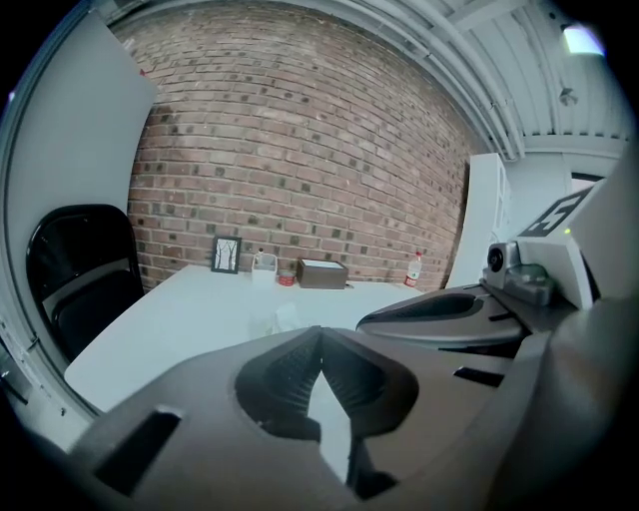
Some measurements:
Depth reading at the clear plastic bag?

The clear plastic bag sits about 10.1 inches away.

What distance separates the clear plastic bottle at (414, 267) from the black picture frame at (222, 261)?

I get 36.3 inches.

